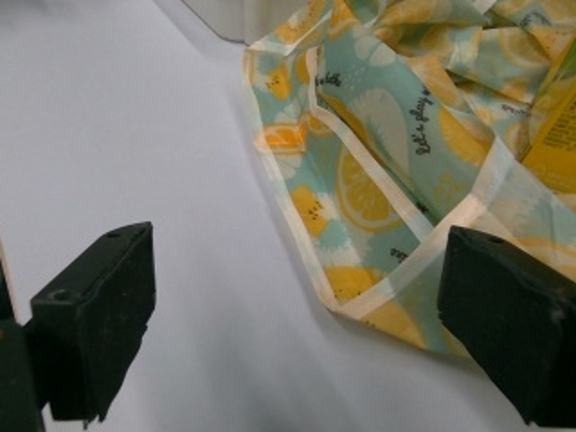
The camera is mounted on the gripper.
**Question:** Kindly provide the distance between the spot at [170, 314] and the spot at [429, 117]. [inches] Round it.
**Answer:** about 5 in

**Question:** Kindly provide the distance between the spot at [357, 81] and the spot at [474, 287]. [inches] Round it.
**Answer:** about 5 in

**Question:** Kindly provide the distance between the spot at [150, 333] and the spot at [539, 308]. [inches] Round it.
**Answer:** about 5 in

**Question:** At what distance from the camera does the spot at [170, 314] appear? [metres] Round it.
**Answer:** about 0.15 m

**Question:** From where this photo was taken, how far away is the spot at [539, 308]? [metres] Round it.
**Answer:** about 0.07 m

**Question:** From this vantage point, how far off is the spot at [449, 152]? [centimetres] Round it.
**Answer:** about 14 cm

